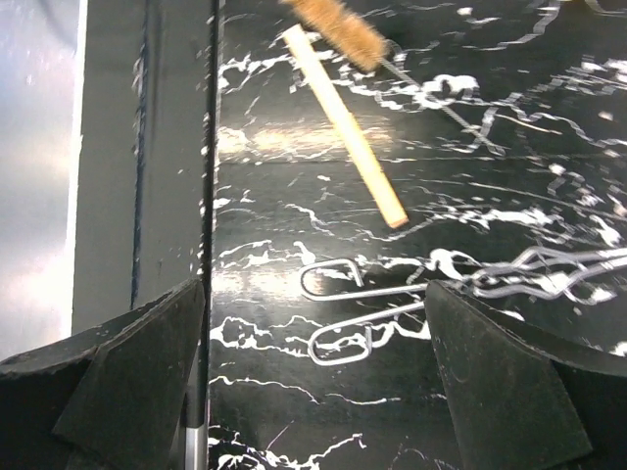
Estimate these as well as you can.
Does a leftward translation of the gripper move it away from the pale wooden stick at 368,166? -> Yes
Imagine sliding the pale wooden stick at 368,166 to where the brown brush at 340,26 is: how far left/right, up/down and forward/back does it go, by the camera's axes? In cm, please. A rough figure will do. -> 2 cm left, 11 cm up, 1 cm forward
